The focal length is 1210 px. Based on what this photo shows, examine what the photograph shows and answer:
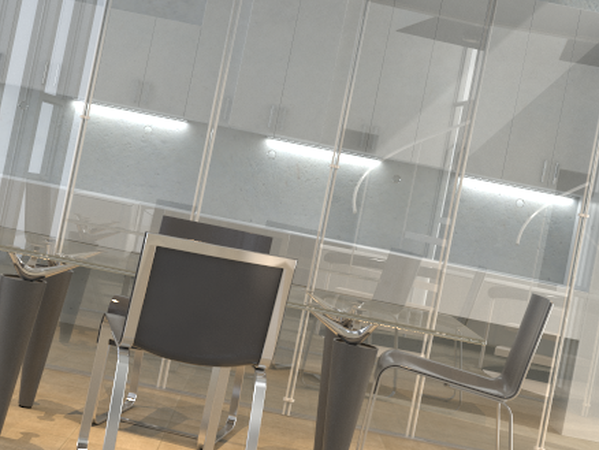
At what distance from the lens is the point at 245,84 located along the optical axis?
6364mm

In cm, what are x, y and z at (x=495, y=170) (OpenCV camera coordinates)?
(103, -29, 640)

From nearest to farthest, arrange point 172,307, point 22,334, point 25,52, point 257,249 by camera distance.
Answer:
point 172,307 → point 22,334 → point 257,249 → point 25,52

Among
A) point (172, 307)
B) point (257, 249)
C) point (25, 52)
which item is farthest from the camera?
point (25, 52)

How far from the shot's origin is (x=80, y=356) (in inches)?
250

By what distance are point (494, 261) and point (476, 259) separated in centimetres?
9

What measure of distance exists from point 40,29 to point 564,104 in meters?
2.78

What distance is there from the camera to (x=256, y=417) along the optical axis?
4.30 metres

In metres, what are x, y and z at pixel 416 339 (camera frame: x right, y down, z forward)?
(0.61, 0.60, 6.43)

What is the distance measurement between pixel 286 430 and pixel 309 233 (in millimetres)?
1028

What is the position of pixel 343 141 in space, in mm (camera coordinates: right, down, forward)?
(232, -438, 6340)

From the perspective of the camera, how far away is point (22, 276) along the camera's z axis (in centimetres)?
468

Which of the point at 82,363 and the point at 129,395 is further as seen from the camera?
the point at 82,363

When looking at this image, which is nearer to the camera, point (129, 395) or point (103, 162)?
point (129, 395)

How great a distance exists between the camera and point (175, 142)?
636 centimetres

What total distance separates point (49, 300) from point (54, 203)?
1.16 meters

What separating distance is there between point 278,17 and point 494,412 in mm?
2362

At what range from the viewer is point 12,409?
5.25 m

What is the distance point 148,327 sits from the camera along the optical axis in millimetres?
4172

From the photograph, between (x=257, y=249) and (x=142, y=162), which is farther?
(x=142, y=162)

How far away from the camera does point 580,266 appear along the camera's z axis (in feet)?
21.0

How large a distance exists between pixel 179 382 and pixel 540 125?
2.33 metres

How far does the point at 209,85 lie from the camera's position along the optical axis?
6.37 m
